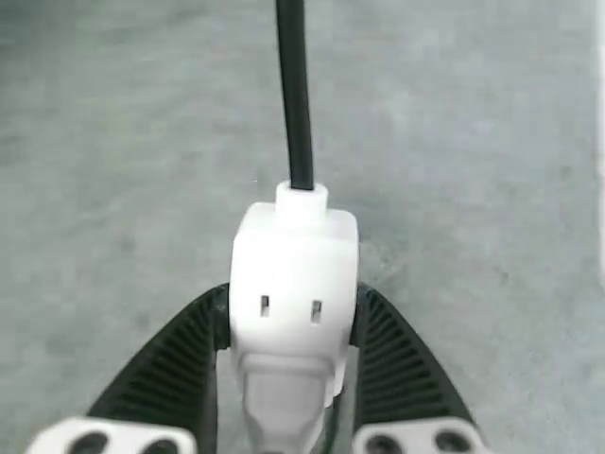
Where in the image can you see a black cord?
(294, 85)

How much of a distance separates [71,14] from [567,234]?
1.114 feet

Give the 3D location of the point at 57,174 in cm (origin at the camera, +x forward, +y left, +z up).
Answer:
(18.8, 11.2, 2.3)

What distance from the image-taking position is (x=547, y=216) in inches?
12.18

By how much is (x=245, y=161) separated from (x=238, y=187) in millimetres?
14

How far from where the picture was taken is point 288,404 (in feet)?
0.401

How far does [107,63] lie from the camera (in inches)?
7.35

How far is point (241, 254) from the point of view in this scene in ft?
0.378

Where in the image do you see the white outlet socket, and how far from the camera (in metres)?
(294, 256), 0.116 metres

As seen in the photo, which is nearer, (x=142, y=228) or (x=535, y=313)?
(x=142, y=228)

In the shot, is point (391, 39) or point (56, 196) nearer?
point (56, 196)

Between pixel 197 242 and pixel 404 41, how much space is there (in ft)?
0.516

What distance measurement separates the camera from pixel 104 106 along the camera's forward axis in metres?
0.190

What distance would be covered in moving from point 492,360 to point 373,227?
0.153 metres

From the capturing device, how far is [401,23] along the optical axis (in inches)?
9.23

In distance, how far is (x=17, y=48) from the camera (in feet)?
0.569

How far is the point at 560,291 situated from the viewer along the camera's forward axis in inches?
13.07

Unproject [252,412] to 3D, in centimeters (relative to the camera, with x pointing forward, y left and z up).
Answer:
(12.3, 1.7, -5.3)

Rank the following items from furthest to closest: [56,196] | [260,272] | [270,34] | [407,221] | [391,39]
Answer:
[407,221], [391,39], [270,34], [56,196], [260,272]
